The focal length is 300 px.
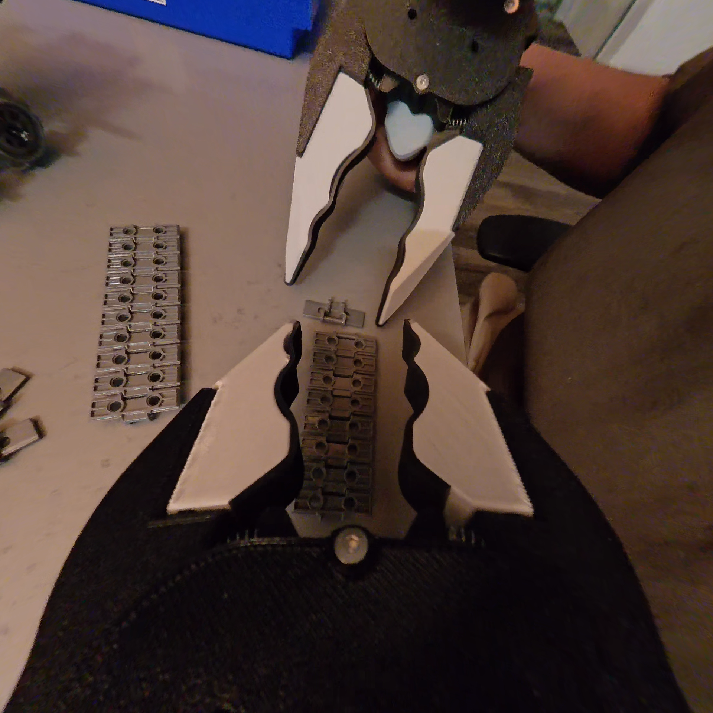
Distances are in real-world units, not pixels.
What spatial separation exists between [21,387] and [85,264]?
75 millimetres

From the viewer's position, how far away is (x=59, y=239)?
0.178 meters

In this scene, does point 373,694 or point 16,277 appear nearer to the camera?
point 373,694

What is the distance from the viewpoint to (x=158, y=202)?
201 mm

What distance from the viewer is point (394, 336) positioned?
0.629 ft

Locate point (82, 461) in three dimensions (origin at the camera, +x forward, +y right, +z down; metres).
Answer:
(0.136, -0.125, 0.048)

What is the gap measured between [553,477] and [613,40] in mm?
3459

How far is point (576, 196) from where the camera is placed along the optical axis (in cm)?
158.2

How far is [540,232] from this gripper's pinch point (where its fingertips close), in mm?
365

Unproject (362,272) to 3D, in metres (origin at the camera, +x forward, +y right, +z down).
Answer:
(0.208, 0.005, -0.059)

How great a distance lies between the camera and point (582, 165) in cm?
26.7

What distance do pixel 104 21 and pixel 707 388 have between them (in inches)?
20.18

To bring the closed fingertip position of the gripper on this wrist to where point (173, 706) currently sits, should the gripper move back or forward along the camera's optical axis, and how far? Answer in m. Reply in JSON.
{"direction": "back", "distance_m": 0.116}

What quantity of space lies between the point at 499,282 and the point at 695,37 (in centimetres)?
326.8

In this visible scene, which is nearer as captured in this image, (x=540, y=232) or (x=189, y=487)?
(x=189, y=487)

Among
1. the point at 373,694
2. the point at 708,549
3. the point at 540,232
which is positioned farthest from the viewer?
the point at 540,232

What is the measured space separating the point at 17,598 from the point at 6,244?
0.180 m

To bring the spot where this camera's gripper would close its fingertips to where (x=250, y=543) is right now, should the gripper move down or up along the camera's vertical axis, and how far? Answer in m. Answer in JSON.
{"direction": "down", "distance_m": 0.047}

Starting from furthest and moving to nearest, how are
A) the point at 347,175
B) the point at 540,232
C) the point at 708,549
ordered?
the point at 540,232 > the point at 347,175 > the point at 708,549

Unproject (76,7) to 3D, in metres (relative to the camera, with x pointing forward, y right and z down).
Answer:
(0.271, -0.254, -0.316)

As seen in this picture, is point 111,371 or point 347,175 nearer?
point 111,371

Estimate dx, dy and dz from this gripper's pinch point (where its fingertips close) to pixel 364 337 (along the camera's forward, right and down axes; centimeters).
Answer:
(3.5, 0.5, 0.2)

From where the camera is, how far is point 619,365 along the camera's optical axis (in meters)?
0.156

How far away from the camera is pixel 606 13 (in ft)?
7.157

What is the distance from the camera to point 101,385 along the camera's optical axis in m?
0.144

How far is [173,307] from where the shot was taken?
0.166 meters

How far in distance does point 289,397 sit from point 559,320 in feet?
0.589
